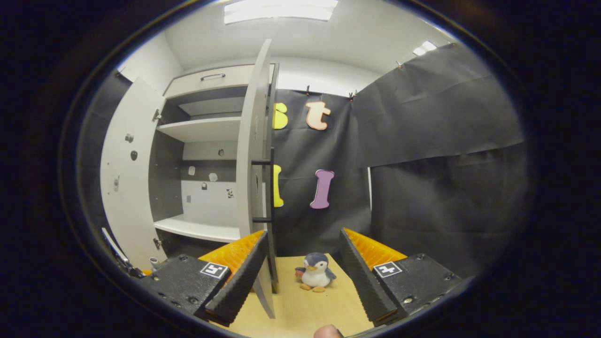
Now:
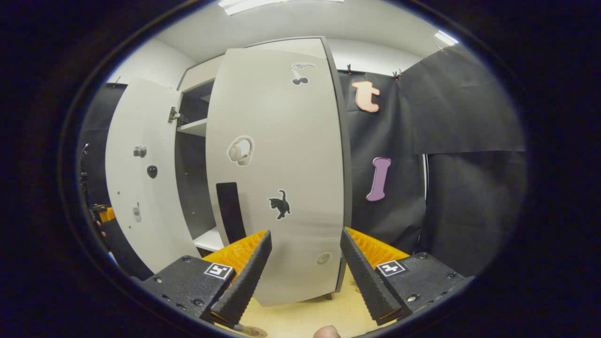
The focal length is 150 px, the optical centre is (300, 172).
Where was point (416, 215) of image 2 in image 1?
[362, 223]
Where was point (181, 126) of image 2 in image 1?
[160, 125]
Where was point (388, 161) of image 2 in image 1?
[331, 173]
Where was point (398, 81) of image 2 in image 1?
[352, 102]
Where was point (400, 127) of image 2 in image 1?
[346, 144]
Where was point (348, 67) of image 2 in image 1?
[307, 88]
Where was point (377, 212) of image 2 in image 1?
[322, 219]
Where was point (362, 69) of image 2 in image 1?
[319, 90]
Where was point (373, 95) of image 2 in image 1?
[323, 114]
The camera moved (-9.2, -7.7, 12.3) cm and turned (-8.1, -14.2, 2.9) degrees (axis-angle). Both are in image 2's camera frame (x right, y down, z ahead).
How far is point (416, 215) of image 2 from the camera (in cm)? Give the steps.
In image 1: (362, 223)
Lens distortion: too large to triangulate
Depth by eye: about 84.6 cm
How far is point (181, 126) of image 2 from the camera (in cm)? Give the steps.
In image 1: (160, 125)
Lens distortion: too large to triangulate
Depth by eye: about 34.7 cm
